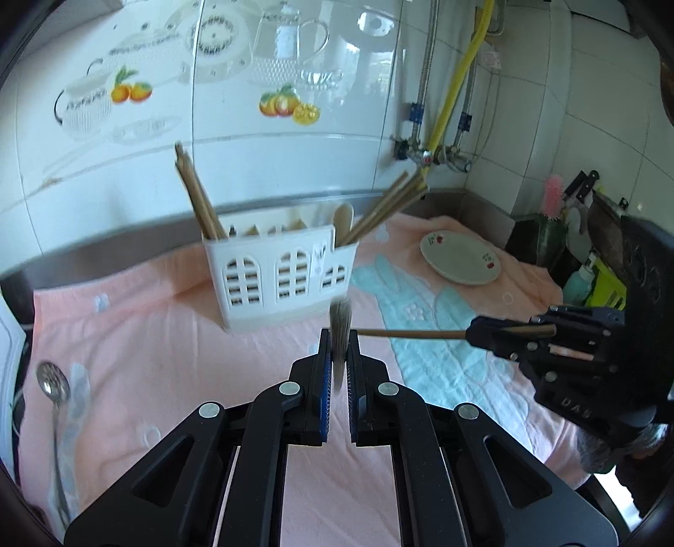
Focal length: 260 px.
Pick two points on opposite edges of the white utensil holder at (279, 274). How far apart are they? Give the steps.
Physical size ≈ 15.2 cm
Edge pixels: (274, 209), (296, 318)
Size in pixels = sqrt((296 - 274)^2 + (318 - 209)^2) = 111 px
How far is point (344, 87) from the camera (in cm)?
34.5
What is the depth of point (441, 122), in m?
0.442
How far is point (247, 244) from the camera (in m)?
0.257
